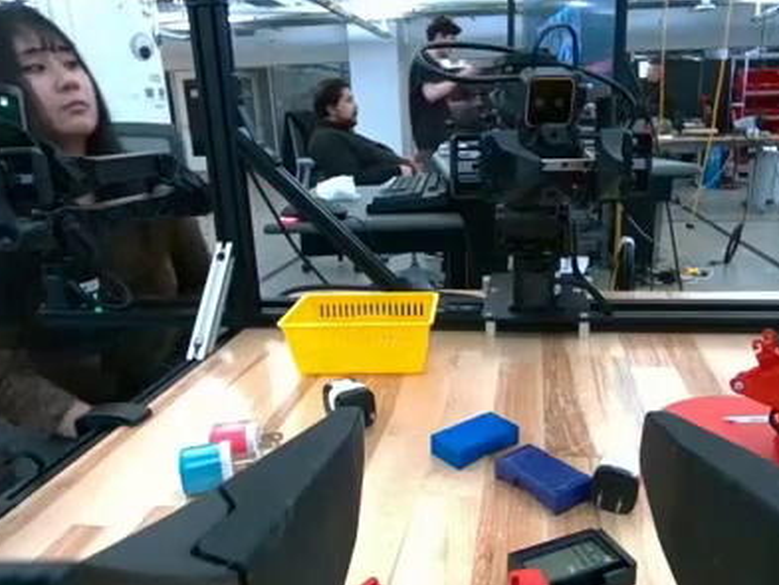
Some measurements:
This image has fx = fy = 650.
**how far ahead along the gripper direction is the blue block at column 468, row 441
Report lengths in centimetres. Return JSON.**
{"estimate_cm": 32.9}

